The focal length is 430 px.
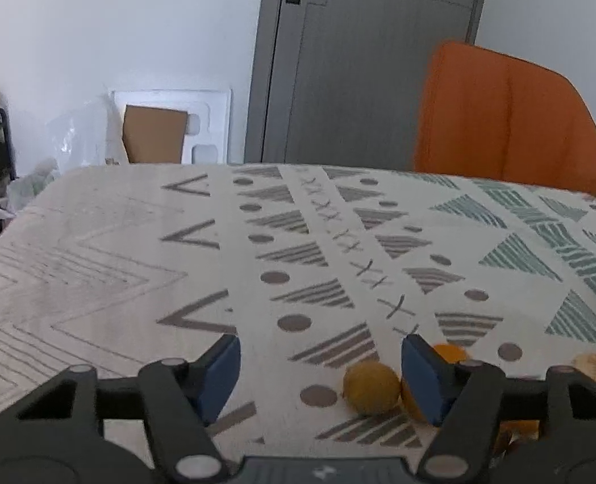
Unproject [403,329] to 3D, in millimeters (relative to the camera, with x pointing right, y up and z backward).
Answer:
(60, -50, -234)

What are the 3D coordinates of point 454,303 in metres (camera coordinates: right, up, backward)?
(0.100, -0.040, -0.255)

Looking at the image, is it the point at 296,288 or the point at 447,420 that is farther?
the point at 296,288

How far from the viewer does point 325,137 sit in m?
1.651

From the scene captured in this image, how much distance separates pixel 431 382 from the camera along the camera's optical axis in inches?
4.07

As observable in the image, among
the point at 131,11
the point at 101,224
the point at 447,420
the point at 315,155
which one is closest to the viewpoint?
the point at 447,420

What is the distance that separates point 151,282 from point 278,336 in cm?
8.9

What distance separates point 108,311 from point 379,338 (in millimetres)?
154

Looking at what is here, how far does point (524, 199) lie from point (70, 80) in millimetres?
1555

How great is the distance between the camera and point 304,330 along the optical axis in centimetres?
22.6

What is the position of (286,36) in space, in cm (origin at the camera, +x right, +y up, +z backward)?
(-5.0, 75.4, -142.2)

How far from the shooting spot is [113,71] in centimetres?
137.6

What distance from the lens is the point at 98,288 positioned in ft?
0.780

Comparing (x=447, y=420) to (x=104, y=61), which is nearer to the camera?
(x=447, y=420)

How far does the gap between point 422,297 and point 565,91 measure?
748mm

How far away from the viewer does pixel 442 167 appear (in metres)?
0.642

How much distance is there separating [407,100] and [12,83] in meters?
1.600

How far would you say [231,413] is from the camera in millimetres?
177

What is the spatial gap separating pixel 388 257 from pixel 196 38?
1384 mm

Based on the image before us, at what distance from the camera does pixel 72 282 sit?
9.44 inches

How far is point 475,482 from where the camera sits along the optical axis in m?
0.054

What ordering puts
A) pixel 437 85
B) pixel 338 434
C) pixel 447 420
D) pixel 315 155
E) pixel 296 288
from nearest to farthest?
1. pixel 447 420
2. pixel 338 434
3. pixel 296 288
4. pixel 437 85
5. pixel 315 155

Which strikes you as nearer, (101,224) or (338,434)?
(338,434)
